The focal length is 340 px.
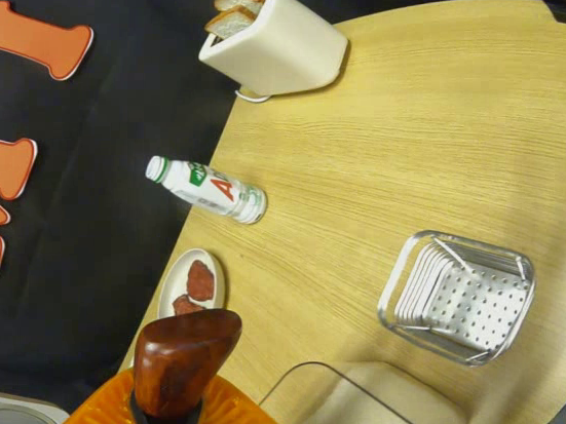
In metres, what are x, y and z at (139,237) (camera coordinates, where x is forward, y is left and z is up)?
(0.774, 0.359, -0.074)

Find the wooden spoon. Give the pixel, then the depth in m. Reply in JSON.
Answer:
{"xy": [181, 356], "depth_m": 0.082}

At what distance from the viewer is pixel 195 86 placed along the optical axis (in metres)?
0.74

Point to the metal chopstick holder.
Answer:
[463, 295]

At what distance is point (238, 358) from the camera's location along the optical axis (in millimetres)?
448

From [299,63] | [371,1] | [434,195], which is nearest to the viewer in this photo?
[434,195]

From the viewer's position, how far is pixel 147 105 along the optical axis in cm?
69.1

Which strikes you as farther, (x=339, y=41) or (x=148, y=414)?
(x=339, y=41)

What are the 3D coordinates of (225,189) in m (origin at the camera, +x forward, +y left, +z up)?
(0.478, 0.083, 0.037)

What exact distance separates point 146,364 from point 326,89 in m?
0.51

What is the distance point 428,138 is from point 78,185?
2.297 feet

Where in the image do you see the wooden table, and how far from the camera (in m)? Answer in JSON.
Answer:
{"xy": [427, 131], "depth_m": 0.343}

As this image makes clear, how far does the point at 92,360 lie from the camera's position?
77.6 centimetres

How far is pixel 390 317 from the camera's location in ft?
1.00

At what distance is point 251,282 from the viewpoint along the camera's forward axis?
496mm

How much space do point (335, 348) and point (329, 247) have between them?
136mm

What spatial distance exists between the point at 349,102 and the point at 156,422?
472 millimetres

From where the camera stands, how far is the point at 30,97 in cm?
52.6

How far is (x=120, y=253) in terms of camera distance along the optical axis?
75.3 centimetres

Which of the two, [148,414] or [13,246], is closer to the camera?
[148,414]
